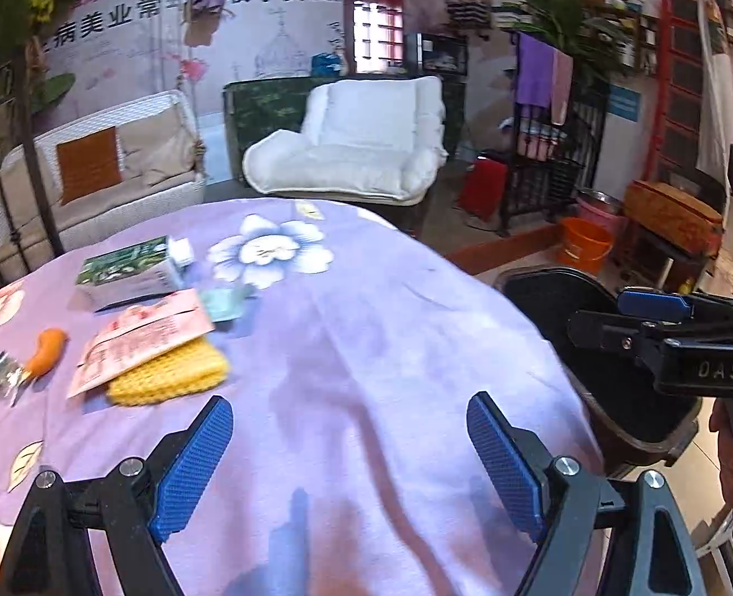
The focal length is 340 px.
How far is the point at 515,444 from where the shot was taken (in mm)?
76

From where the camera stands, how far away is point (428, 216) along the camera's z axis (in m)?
1.71

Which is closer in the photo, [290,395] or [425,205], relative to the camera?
[290,395]

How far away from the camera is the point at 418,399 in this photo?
0.675ft

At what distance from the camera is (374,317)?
0.28 m

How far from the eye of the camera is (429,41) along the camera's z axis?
85.46 inches

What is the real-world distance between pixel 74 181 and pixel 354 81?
5.353 feet

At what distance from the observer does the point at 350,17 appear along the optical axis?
2030mm

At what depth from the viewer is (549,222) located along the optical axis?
5.738 feet

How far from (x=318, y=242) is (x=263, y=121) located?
194.8 centimetres

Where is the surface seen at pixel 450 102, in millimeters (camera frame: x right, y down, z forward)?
(723, -1640, 2465)

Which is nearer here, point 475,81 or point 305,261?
point 305,261

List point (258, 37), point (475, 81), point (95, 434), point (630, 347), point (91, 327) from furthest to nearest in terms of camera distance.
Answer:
point (475, 81)
point (258, 37)
point (91, 327)
point (95, 434)
point (630, 347)

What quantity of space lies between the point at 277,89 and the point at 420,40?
50.32 inches

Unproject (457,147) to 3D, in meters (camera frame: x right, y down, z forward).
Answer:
(0.815, -1.327, 2.743)

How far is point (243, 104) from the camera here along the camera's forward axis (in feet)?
5.90

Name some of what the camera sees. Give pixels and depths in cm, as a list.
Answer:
- purple floral tablecloth (348, 352): 24.8 cm
- pink paper packet (147, 340): 22.0 cm
- small pale-green scrap (221, 306): 28.6 cm
- green-and-white carton (125, 274): 26.9 cm
- yellow knitted cloth (172, 374): 20.4 cm

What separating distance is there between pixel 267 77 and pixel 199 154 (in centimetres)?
142.1
